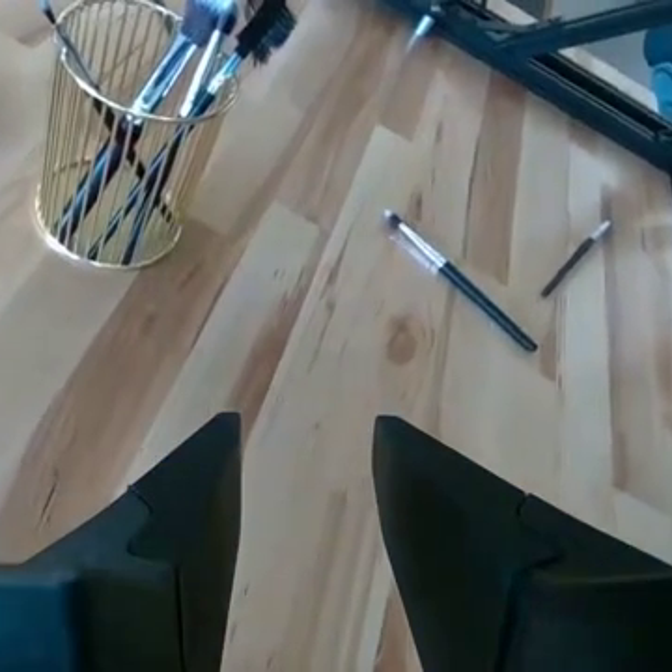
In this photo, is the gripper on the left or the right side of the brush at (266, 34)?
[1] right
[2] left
1
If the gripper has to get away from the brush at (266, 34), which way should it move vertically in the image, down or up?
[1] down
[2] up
1
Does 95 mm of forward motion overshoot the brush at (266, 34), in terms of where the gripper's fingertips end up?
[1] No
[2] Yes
1
